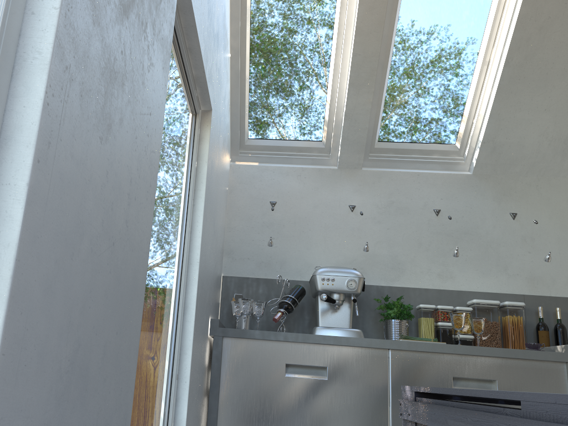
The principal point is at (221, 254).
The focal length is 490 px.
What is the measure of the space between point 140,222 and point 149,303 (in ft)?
1.71

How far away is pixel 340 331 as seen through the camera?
297cm

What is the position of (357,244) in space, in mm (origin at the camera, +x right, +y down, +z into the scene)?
(967, -69, 3512)

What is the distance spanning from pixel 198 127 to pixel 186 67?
402mm

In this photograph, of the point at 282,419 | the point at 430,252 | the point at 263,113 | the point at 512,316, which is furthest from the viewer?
the point at 263,113

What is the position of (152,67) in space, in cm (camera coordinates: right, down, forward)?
(-19, -50, 130)

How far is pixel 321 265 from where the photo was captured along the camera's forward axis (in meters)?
3.49

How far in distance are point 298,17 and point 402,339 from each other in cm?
223

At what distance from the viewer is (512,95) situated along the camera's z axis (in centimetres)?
326

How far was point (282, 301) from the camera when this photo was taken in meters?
3.09

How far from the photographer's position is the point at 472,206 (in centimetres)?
352

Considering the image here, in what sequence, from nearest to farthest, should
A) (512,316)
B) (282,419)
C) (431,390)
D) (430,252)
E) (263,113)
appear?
(431,390)
(282,419)
(512,316)
(430,252)
(263,113)

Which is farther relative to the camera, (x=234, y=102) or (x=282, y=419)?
(x=234, y=102)

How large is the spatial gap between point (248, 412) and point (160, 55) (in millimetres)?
2046

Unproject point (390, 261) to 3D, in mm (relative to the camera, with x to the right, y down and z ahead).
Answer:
(1189, 51, 3463)

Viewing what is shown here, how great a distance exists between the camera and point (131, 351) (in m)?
1.22

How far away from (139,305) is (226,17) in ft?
7.84

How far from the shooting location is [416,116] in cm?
356

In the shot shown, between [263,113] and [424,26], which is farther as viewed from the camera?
[263,113]

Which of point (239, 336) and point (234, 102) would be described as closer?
point (239, 336)

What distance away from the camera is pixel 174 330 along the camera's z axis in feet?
7.19

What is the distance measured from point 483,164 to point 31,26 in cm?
356

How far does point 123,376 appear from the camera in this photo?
3.82 feet
